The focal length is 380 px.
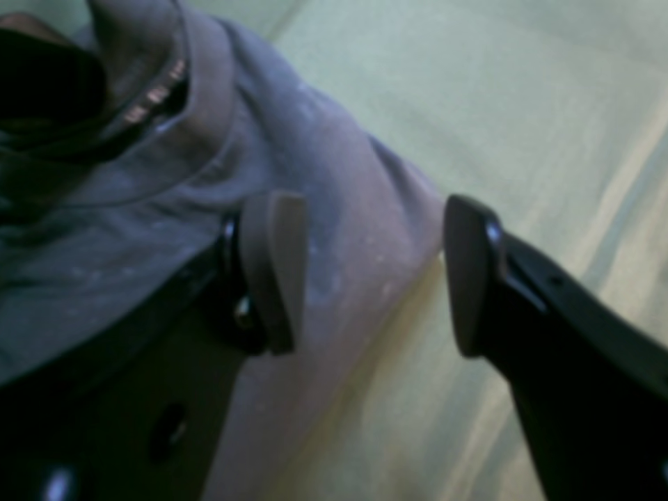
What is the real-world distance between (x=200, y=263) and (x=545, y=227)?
0.214 meters

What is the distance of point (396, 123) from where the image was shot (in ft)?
0.746

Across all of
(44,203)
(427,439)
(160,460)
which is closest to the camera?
(160,460)

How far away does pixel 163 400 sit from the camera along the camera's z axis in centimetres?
6.9

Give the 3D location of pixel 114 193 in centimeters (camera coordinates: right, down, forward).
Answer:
(-9.0, -2.4, 16.8)

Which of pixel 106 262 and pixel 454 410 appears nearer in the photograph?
pixel 106 262

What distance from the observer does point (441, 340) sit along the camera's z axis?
0.214m

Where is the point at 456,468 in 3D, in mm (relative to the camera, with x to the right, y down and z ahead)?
(68, 121, 205)

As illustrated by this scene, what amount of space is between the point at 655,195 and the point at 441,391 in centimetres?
19.7

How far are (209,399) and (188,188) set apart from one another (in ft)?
0.370

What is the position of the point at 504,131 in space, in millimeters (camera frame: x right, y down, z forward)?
(109, -76, 233)

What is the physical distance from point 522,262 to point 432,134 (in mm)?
169

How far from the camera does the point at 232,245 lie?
8.8 cm

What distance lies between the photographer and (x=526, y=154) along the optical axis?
232mm

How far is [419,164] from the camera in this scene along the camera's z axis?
0.226 meters

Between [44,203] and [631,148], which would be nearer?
[44,203]

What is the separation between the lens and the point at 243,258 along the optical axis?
87mm

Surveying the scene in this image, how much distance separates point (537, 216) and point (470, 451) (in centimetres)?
14.6

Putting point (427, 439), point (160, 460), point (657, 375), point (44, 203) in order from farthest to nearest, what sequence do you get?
point (427, 439) → point (44, 203) → point (160, 460) → point (657, 375)

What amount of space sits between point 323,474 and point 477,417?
0.296 ft

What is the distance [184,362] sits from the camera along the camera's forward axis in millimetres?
74

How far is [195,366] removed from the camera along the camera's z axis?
7.8cm

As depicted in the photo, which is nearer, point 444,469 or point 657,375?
point 657,375
